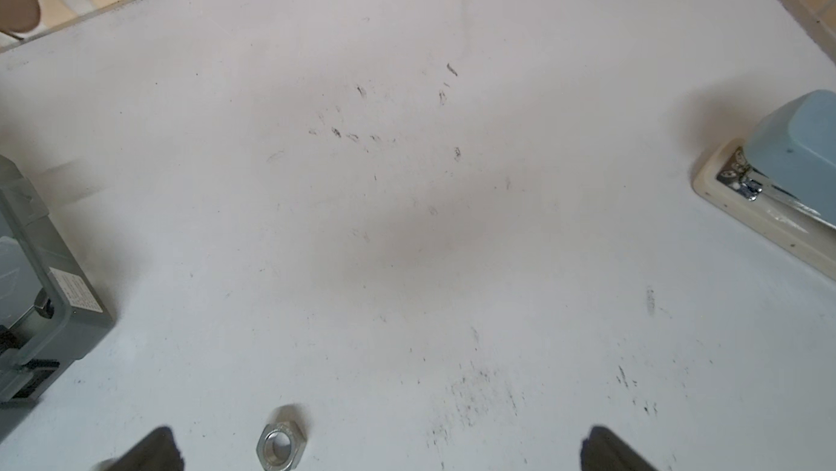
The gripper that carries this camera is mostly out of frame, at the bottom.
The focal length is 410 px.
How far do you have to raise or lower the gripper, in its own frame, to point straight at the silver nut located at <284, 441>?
12.9 cm down
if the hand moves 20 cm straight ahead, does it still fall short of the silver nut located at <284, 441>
Nope
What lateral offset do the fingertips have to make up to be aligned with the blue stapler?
20.5 cm right
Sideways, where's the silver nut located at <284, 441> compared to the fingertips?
5.6 cm left
